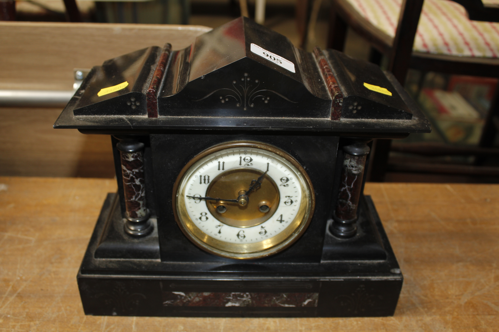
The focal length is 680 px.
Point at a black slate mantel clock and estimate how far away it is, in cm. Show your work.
Position in the image: (239, 178)
Edge pixels: (54, 125), (428, 131)
Apparent size = sqrt((428 - 54)**2 + (131 - 125)**2) = 374 px
Real size ~ 36.3 cm
Distance = focal length * real size / apparent size = 680 * 36.3 / 374 = 66.0 cm
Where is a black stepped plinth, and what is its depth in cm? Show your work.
Position in the image: (242, 278)
Edge pixels: (77, 278), (401, 278)
Apparent size = 401 - 77 = 324 px
Real size ~ 33.0 cm
Distance = focal length * real size / apparent size = 680 * 33.0 / 324 = 69.3 cm
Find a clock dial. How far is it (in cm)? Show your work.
Position in the image: (243, 200)
Edge pixels: (173, 200), (313, 200)
Apparent size = 313 - 173 = 140 px
Real size ~ 13.4 cm
Distance = focal length * real size / apparent size = 680 * 13.4 / 140 = 65.1 cm
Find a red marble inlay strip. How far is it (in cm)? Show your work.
Position in the image: (240, 299)
Edge pixels: (163, 299), (318, 299)
Apparent size = 318 - 163 = 155 px
Real size ~ 15.8 cm
Distance = focal length * real size / apparent size = 680 * 15.8 / 155 = 69.3 cm
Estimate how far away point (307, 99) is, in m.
0.606
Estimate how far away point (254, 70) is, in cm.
59.1
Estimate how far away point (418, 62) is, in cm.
88.6
